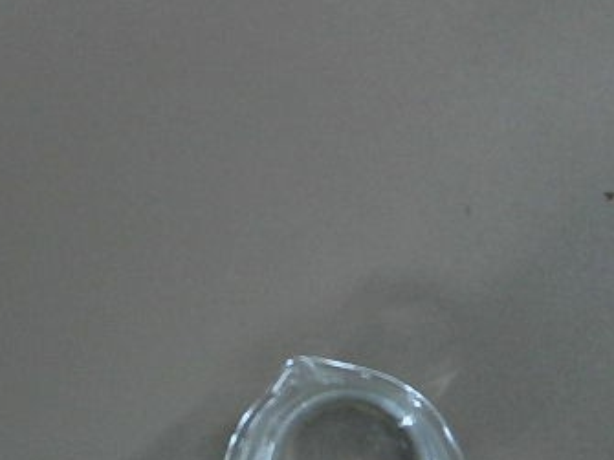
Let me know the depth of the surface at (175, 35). Approximately 25.8 centimeters
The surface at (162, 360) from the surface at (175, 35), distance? Approximately 9.9 centimeters
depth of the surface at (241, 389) Approximately 23.6 centimeters
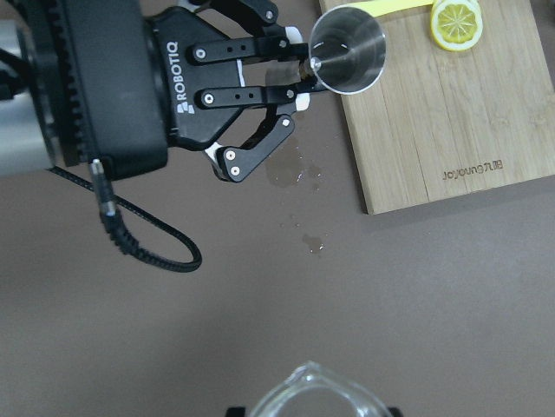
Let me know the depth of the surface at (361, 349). Approximately 43.3 centimeters
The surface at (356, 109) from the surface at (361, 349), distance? Approximately 26.0 centimeters
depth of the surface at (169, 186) Approximately 43.1 centimeters
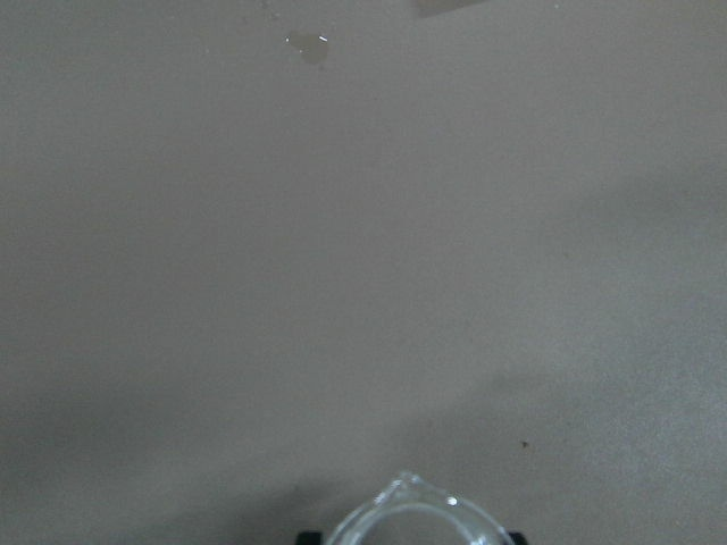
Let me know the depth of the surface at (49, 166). Approximately 26.2 centimeters
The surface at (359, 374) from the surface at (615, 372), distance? Approximately 10.8 centimeters
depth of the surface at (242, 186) Approximately 25.4 centimeters
